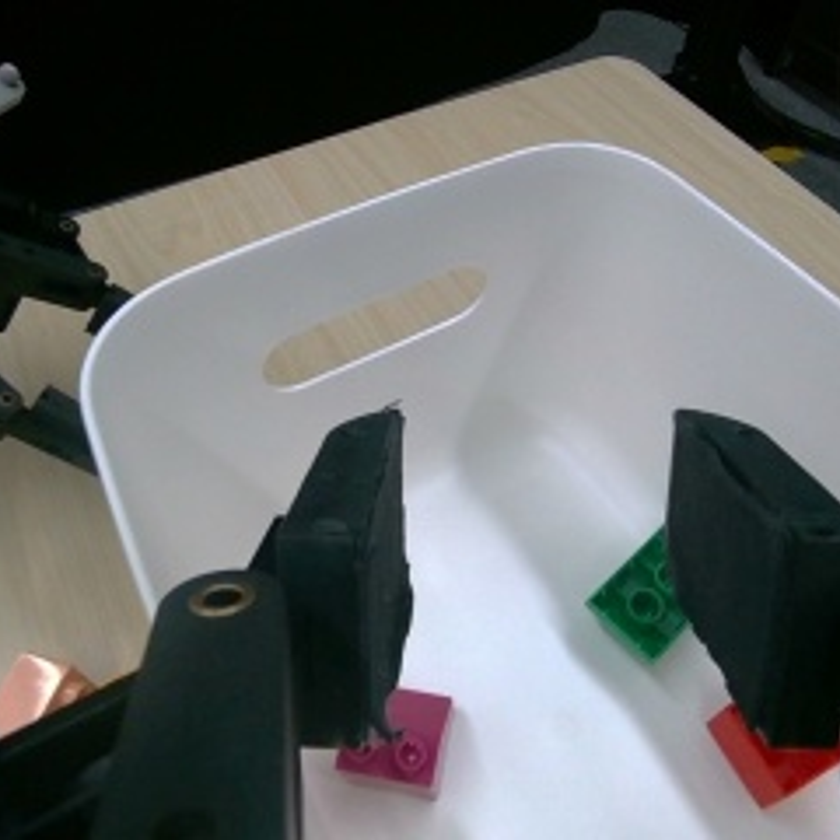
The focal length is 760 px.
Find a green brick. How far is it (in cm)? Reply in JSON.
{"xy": [635, 603], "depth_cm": 27.9}
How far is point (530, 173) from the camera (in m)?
0.241
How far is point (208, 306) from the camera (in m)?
0.210
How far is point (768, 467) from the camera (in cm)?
8.4
